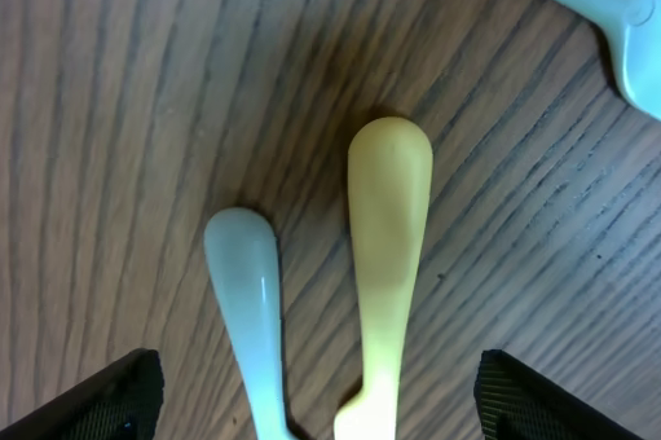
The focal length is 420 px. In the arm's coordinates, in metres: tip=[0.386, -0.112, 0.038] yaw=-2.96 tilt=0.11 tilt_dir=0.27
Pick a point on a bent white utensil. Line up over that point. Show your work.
Bent white utensil: pixel (239, 238)
Going straight down, the gripper lands at: (327, 268)
Offset right in the picture ≈ -0.026 m
Offset up in the picture ≈ 0.013 m
Picture right, in the arm's axes = (cos(yaw), sin(yaw)) = (cos(-2.96), sin(-2.96)) = (-0.984, -0.181)
Picture up, in the arm's axes = (-sin(yaw), cos(yaw)) = (0.181, -0.984)
Move = offset right · picture right + offset up · picture up = -0.026 · (-0.984, -0.181) + 0.013 · (0.181, -0.984) = (0.028, -0.008) m
Goal = tip + move = (0.386, -0.112) + (0.028, -0.008) = (0.414, -0.120) m
Distance to move = √(0.028² + (-0.008)²) = 0.029 m
Lined up already (within 0.02 m)? 0.029 ≥ 0.02, so no
